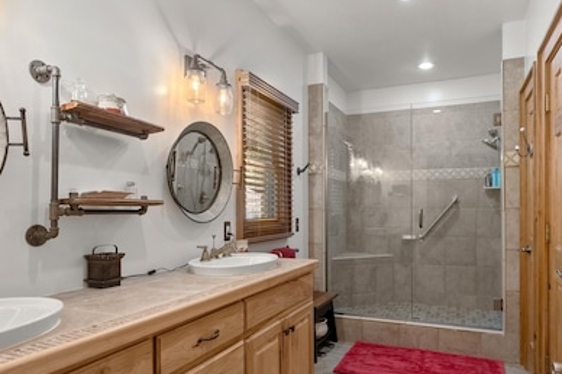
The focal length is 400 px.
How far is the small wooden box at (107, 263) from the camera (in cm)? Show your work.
Edge pixels: (105, 244), (104, 288)
Real size ≈ 16.9 cm
Apparent size = sqrt((105 - 104)^2 + (288 - 244)^2) = 44 px
Depth = focal length * real size / apparent size = 400 * 16.9 / 44 = 153.6 cm
